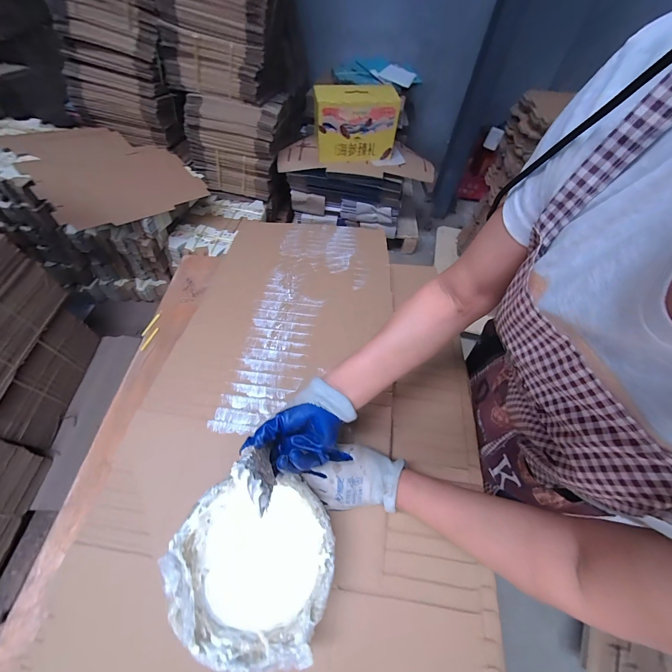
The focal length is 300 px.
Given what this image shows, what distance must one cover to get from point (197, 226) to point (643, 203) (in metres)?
1.74

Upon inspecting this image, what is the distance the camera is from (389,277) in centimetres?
74.2

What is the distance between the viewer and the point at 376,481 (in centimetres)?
40.9

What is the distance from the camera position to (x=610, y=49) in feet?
5.01

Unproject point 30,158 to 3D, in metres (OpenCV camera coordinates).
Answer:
(-1.321, -0.767, 1.285)

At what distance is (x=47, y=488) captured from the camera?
42.28 inches

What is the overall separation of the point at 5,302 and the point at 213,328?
2.896 ft

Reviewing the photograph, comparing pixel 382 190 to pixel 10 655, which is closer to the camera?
pixel 10 655

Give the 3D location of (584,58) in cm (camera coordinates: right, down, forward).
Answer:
(130.7, -145.7, 156.0)

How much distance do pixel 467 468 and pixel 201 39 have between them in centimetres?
188.2

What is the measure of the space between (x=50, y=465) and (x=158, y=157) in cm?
145.0

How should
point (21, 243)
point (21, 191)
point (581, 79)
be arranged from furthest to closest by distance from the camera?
point (581, 79)
point (21, 243)
point (21, 191)

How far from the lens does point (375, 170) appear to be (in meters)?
1.58

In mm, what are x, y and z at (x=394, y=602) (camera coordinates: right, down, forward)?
(78, 355, 396)

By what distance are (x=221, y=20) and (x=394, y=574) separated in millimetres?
1910

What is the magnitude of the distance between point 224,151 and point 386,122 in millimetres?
853

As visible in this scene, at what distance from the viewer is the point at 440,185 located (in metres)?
2.17

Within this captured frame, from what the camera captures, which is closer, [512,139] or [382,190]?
[512,139]

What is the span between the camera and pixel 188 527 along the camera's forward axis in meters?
0.37

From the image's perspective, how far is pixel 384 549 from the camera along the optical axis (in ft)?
1.39

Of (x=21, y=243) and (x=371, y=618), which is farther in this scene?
(x=21, y=243)

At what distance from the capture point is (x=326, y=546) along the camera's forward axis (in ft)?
1.20

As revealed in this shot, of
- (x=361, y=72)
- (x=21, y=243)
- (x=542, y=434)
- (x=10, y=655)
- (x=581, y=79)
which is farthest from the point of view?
(x=361, y=72)
